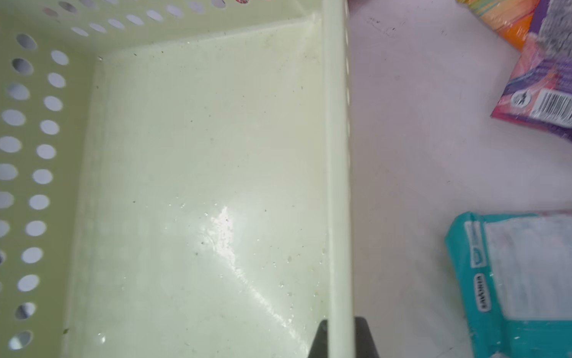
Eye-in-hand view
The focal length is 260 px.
<question>What depth does the camera see point (x=112, y=296) at, in centimeters? Tell me briefly.</question>
<answer>The distance from the camera to point (x=112, y=296) is 17.8 cm.</answer>
<question>What depth does the camera see point (x=456, y=325) at, in centimeters? Tell me briefly.</question>
<answer>The distance from the camera to point (x=456, y=325) is 15.6 cm.</answer>
<question>What depth does the camera see point (x=431, y=325) at, in centimeters? Tell me briefly.</question>
<answer>The distance from the camera to point (x=431, y=325) is 16.2 cm.</answer>
<question>What depth does the camera see point (x=205, y=130) at, in centimeters? Tell me briefly.</question>
<answer>The distance from the camera to point (x=205, y=130) is 17.2 cm.</answer>
<question>What depth does the camera see point (x=100, y=280) at, in centimeters? Tell me briefly.</question>
<answer>The distance from the camera to point (x=100, y=280) is 18.2 cm.</answer>
<question>What depth does the camera see point (x=331, y=248) at, in centimeters? Tell me briefly.</question>
<answer>The distance from the camera to point (x=331, y=248) is 6.6 cm.</answer>
<question>What's the distance to point (x=23, y=211) from the camera position, in centimeters? Tell me briefly.</question>
<answer>The estimated depth of point (x=23, y=211) from the camera is 17.4 cm.</answer>
